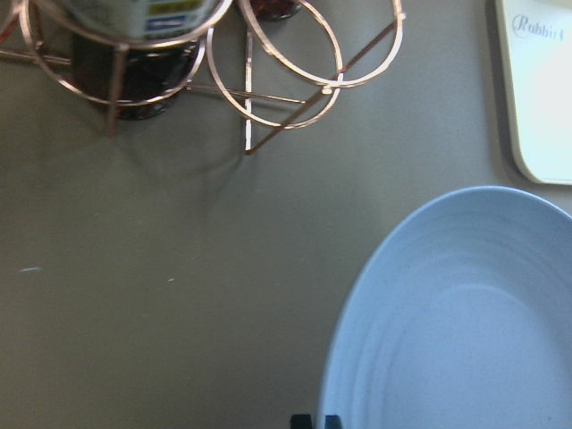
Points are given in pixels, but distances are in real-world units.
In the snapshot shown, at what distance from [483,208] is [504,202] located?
1.3cm

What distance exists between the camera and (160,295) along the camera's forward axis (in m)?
0.256

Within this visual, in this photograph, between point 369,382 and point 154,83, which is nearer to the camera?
point 369,382

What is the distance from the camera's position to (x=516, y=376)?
0.222m

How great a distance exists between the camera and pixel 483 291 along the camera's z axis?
22.5 centimetres

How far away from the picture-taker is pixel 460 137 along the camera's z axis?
1.255 ft

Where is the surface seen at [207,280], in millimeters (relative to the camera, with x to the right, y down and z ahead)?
(-51, 41, 269)

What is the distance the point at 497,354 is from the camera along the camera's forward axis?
0.221 meters

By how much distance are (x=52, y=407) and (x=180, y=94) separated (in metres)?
0.201

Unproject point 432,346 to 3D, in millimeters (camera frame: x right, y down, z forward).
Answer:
(73, 65, 208)

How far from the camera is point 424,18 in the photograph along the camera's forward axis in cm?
38.3

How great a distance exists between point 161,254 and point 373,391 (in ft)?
0.485

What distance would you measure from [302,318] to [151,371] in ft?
0.342

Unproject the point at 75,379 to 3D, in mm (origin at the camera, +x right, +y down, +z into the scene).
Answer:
(-118, 91, 232)

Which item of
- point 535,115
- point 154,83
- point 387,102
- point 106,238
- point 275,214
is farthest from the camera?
point 535,115

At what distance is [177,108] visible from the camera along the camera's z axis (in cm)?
27.6

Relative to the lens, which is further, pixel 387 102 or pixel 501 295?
pixel 387 102

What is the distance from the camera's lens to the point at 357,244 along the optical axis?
1.052 ft

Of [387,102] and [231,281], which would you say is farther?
[387,102]

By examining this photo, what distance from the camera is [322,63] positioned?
0.328m

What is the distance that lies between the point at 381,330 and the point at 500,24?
1.258 ft

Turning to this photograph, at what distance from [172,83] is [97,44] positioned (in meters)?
0.041

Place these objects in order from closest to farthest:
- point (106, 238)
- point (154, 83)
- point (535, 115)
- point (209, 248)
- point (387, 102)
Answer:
1. point (154, 83)
2. point (106, 238)
3. point (209, 248)
4. point (387, 102)
5. point (535, 115)
